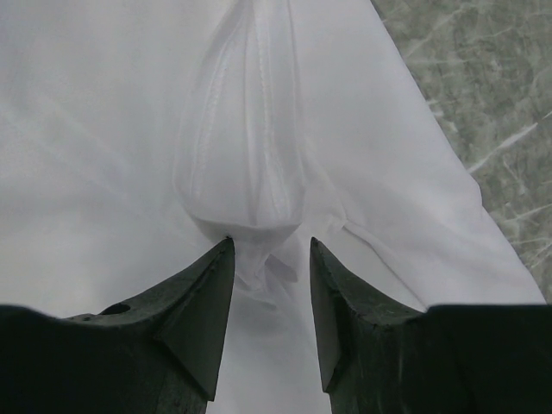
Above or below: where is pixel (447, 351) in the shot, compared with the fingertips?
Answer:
In the shot, pixel (447, 351) is below the fingertips.
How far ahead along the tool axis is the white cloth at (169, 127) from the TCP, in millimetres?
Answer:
Around 48 mm forward.
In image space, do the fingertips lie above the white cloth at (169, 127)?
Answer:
No.
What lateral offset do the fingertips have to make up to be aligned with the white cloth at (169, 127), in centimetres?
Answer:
4.8 cm left, approximately.
